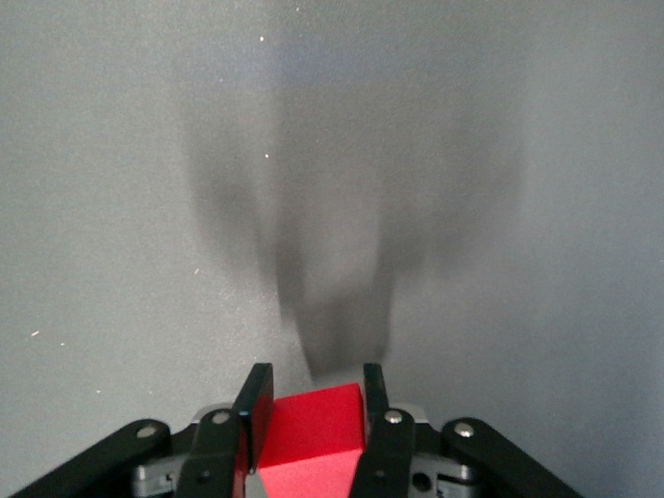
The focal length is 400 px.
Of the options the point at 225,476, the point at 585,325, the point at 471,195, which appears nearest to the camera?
the point at 225,476

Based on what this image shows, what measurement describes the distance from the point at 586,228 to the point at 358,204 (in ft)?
0.359

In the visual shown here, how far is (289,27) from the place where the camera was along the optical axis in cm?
15.7

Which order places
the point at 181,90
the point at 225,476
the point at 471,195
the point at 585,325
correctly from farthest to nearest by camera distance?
the point at 585,325 > the point at 471,195 > the point at 181,90 > the point at 225,476

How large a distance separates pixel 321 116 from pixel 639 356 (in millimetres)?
203

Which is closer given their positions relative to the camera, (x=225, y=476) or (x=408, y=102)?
(x=225, y=476)

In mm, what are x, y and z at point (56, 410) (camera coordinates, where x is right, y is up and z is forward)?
(-133, -77, 191)

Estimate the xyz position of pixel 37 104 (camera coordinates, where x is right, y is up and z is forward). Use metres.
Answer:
(-0.117, 0.058, 0.157)

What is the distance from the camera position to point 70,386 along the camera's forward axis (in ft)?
0.617

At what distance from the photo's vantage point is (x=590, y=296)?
0.197 metres

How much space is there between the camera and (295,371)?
19.5 centimetres

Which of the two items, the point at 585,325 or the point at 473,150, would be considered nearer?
the point at 473,150

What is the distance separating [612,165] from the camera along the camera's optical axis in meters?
0.181

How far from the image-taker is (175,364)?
18.9 centimetres

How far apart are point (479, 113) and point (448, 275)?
0.073 meters

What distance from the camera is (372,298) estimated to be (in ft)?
0.618

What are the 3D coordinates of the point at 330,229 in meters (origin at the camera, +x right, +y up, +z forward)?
(-0.002, 0.009, 0.178)

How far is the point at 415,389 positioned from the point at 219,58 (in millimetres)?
176

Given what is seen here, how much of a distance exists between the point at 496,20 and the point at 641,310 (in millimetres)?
158

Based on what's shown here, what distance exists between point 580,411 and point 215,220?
0.698ft

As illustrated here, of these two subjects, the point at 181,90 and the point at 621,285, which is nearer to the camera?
the point at 181,90

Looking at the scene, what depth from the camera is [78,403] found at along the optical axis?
0.191m

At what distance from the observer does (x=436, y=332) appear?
0.195 metres
